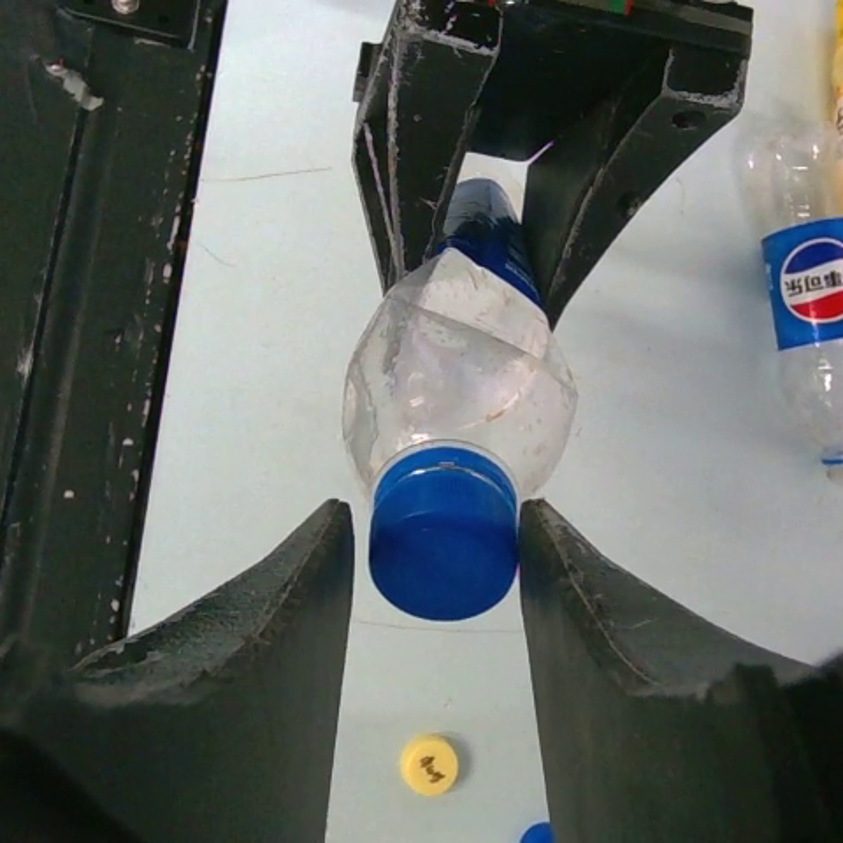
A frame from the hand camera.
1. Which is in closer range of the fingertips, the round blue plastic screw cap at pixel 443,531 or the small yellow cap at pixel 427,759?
round blue plastic screw cap
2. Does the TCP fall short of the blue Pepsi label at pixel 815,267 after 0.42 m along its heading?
No
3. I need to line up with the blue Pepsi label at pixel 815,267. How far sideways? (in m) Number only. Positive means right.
0.239
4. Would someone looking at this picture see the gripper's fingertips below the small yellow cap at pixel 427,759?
No
